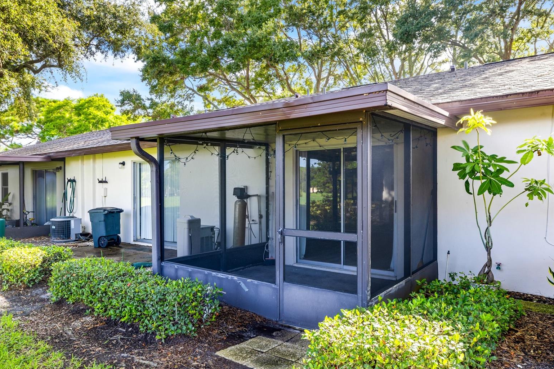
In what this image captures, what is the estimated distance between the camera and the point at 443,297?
146 inches

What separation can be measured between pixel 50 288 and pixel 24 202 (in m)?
8.41

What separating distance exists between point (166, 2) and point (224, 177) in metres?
12.3

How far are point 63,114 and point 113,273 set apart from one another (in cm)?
2320

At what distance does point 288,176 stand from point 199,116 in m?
1.30

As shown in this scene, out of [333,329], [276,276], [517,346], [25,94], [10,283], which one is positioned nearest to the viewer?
[333,329]

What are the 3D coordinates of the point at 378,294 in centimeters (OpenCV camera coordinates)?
(101, 109, 376)

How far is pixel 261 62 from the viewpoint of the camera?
14746 mm

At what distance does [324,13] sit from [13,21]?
1012 centimetres

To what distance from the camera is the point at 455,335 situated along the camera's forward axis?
8.43 ft

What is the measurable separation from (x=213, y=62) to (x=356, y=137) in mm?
11727

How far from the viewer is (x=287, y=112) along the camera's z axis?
3707 mm

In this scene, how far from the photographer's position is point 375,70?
16360 millimetres

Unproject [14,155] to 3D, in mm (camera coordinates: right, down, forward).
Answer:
(-8024, -896, 11538)

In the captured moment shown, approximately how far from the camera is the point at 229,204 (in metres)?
5.83

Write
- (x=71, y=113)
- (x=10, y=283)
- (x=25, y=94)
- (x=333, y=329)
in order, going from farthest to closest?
(x=71, y=113), (x=25, y=94), (x=10, y=283), (x=333, y=329)

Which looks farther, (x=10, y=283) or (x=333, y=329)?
(x=10, y=283)

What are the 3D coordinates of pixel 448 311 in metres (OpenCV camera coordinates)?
(1.45, 1.07, 3.19)

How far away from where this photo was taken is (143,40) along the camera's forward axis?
14436mm

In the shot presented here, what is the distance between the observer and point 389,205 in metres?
4.03

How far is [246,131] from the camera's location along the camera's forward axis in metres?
5.26

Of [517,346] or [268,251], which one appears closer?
[517,346]

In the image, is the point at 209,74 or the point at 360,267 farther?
the point at 209,74
